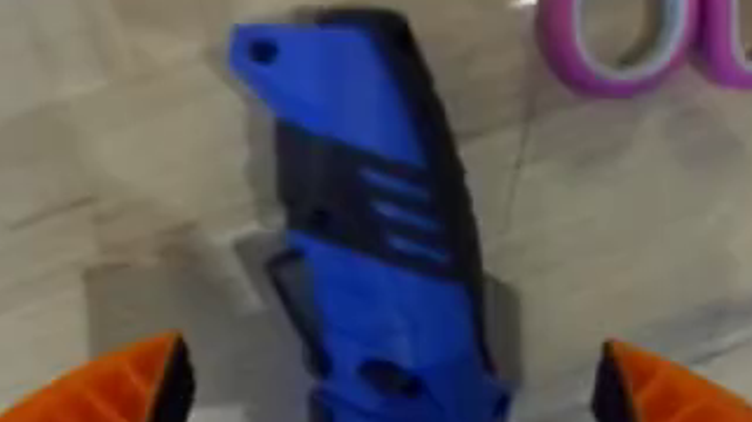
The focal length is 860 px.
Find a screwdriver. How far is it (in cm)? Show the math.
Location: (390, 352)
Endpoints: (311, 393), (493, 358)
Size in pixels = sqrt((493 - 311)^2 + (393 - 358)^2) = 185 px
Real size: about 4.9 cm
Depth = focal length * real size / size in pixels = 860 * 4.9 / 185 = 22.8 cm
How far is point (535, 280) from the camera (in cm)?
26.4
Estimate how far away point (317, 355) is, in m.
0.23
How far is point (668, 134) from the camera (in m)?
0.26
